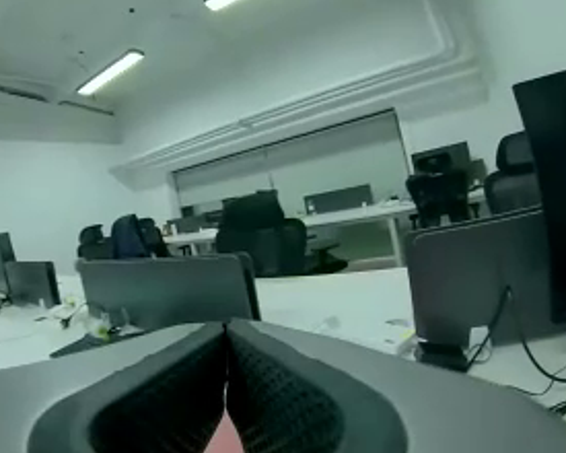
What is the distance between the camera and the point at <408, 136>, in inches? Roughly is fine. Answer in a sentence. The distance from the camera to the point at <408, 136> is 129 in.
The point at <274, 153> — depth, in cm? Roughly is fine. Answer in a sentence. In this image, the depth of the point at <274, 153> is roughly 410 cm.
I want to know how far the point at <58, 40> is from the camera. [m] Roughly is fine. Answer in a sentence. The depth of the point at <58, 40> is 2.66 m.
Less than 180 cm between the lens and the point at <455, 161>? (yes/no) no
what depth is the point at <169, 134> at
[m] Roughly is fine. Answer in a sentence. The camera sees the point at <169, 134> at a depth of 4.43 m.
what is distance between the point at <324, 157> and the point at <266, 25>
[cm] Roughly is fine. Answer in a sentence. The direct distance between the point at <324, 157> and the point at <266, 25> works out to 188 cm.
